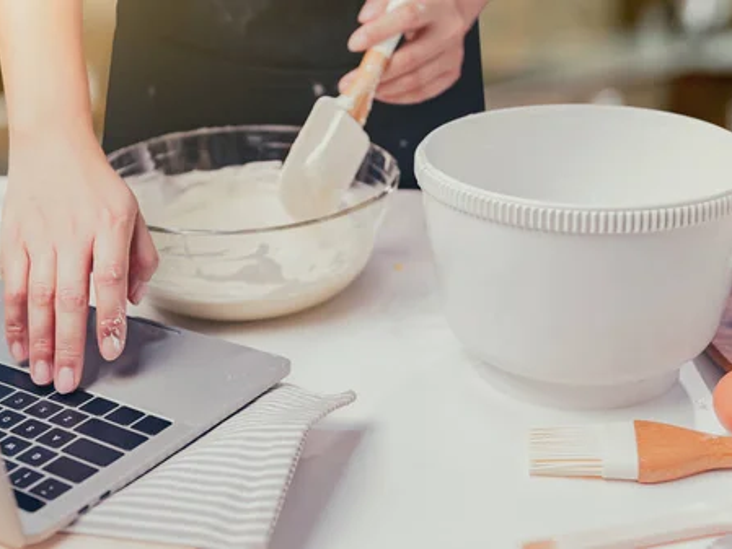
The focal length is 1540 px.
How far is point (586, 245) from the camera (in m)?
0.946
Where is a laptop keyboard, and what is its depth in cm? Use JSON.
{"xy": [56, 432], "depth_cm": 95.6}
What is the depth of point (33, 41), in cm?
116.7
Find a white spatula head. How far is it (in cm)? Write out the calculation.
Location: (323, 160)
Edges: (299, 219), (344, 103)
Apparent size = √((344 - 299)² + (219 - 103)²) = 124 px
Physical size ≈ 9.7 cm
Depth = focal length × physical size / apparent size = 1540 × 9.7 / 124 = 120.5 cm
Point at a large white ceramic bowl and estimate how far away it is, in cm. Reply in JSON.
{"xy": [586, 245], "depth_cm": 94.6}
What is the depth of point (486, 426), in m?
1.014
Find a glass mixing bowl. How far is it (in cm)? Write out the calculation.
Location: (260, 246)
Edges: (139, 204), (370, 246)
Apparent size = √((370 - 139)² + (246 - 204)²) = 235 px
Physical size ≈ 17.5 cm
Depth = focal length × physical size / apparent size = 1540 × 17.5 / 235 = 114.7 cm
